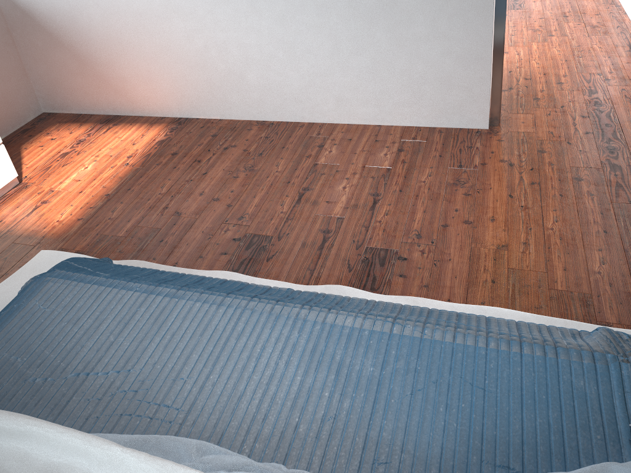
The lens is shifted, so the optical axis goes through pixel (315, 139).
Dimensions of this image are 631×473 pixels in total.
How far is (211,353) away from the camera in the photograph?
1417 millimetres

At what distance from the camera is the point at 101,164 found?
9.89 ft

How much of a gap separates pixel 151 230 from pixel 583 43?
3.07 meters

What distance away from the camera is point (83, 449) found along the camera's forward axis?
1.14 metres

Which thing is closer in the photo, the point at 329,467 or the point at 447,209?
the point at 329,467

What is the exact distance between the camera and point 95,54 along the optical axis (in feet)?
11.1

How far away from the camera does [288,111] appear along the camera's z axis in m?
3.17

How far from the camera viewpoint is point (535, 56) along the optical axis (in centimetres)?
361

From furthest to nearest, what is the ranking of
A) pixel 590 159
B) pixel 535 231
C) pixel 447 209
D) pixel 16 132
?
pixel 16 132
pixel 590 159
pixel 447 209
pixel 535 231

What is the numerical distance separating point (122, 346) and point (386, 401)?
2.40 feet

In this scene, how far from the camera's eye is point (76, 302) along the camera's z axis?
5.40 feet

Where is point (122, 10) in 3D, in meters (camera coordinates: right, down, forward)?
(-1.13, -0.75, 3.16)

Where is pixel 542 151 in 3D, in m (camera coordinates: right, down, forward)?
(1.10, 0.06, 2.60)

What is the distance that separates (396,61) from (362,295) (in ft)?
4.42

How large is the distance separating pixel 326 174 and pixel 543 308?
46.5 inches

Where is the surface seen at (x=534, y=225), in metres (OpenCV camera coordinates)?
(0.88, 0.35, 2.15)

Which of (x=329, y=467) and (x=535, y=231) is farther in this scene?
(x=535, y=231)

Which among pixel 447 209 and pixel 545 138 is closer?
pixel 447 209

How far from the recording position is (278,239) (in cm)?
226

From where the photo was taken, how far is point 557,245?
2.04 m

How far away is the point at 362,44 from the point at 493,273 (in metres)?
1.37

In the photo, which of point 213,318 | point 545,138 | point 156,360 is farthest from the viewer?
point 545,138

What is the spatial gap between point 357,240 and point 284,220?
14.1 inches
